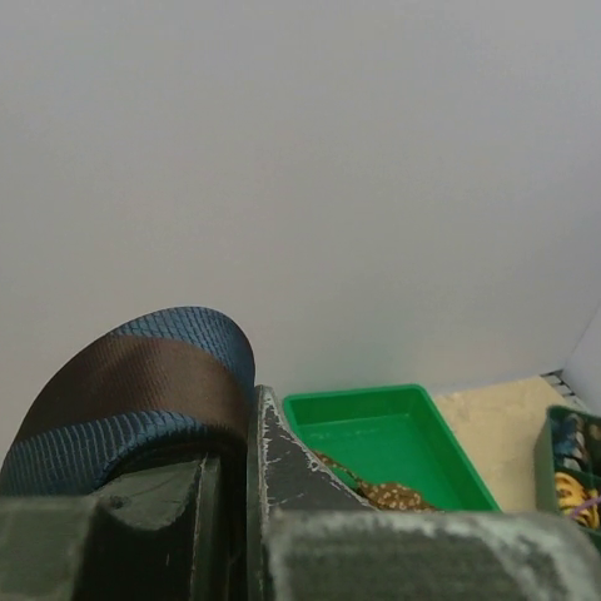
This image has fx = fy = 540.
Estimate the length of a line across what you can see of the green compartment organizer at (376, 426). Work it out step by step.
Real size ≈ 28.1 cm
Edge pixels: (291, 395), (469, 462)
Apparent size = √((469 − 291)² + (462 − 395)²) = 190 px
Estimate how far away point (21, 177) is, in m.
0.543
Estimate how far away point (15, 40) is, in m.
0.473
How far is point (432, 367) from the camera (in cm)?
93.7
